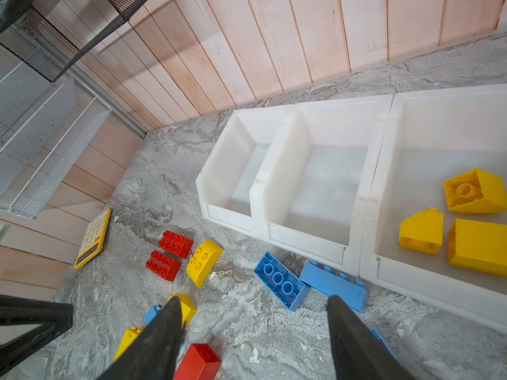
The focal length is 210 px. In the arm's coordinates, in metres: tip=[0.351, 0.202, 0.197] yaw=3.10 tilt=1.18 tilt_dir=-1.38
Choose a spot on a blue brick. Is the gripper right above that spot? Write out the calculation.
Blue brick: pixel (284, 284)
Where the gripper would land: (337, 336)
Error right in the image ≈ -0.045 m
Error up in the image ≈ 0.048 m
Image right, in the arm's axes = (cos(yaw), sin(yaw)) = (cos(3.10), sin(3.10)) = (-0.999, 0.042)
Image up, in the arm's axes = (-sin(yaw), cos(yaw)) = (-0.042, -0.999)
Move = error right × image right + error up × image up = -0.045 × (-0.999, 0.042) + 0.048 × (-0.042, -0.999) = (0.043, -0.050) m
Target = tip + move = (0.351, 0.202) + (0.043, -0.050) = (0.394, 0.152) m
Length of the move = √(0.043² + (-0.050)²) = 0.066 m
Lined up (within 0.02 m)? 0.066 ≥ 0.02, so no
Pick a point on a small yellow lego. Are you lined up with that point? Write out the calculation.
Small yellow lego: pixel (202, 263)
Where the gripper would land: (337, 336)
Error right in the image ≈ -0.177 m
Error up in the image ≈ 0.095 m
Image right, in the arm's axes = (cos(yaw), sin(yaw)) = (cos(3.10), sin(3.10)) = (-0.999, 0.042)
Image up, in the arm's axes = (-sin(yaw), cos(yaw)) = (-0.042, -0.999)
Move = error right × image right + error up × image up = -0.177 × (-0.999, 0.042) + 0.095 × (-0.042, -0.999) = (0.173, -0.102) m
Target = tip + move = (0.351, 0.202) + (0.173, -0.102) = (0.524, 0.100) m
Length of the move = √(0.173² + (-0.102)²) = 0.201 m
Lined up (within 0.02 m)? 0.201 ≥ 0.02, so no
